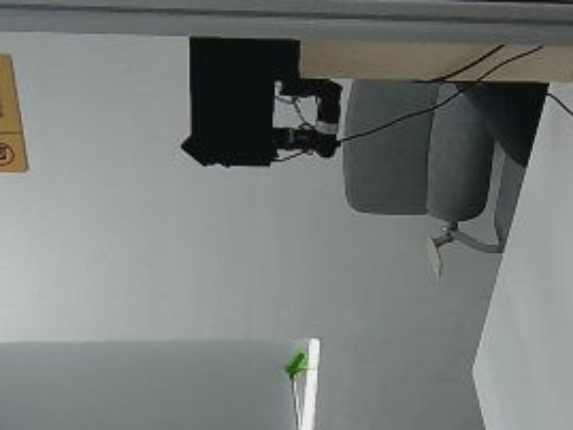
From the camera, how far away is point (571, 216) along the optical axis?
1.396 metres

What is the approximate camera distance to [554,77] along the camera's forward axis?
1.390 m

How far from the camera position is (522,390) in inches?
62.59

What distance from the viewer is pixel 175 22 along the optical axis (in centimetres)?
61.3

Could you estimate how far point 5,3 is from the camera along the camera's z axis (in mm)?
593

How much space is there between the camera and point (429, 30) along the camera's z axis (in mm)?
626

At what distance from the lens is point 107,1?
23.61 inches

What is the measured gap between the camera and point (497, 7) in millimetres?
617

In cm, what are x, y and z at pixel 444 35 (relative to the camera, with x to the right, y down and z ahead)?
(10.0, -11.3, 62.9)

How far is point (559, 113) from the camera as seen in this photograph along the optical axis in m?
1.452
